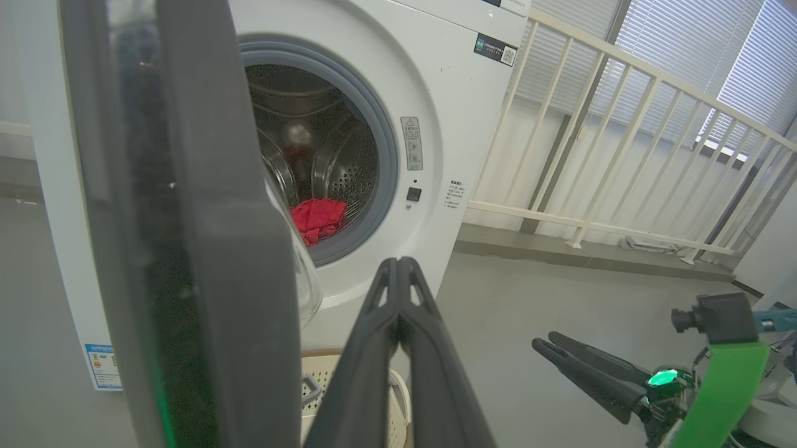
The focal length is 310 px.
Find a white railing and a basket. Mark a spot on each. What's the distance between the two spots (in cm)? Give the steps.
White railing: at (679, 228), depth ≈ 174.3 cm
Basket: at (316, 364), depth ≈ 57.1 cm
Difference in the image plane ≈ 183.1 cm
Depth difference = 174.3 − 57.1 = 117.2 cm
Distance = √(difference in the image plane² + depth difference²) = √(183.1² + 117.2²) = 217.4 cm
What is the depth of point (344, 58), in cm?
38.6
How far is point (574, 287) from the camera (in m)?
1.310
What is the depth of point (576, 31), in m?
1.157
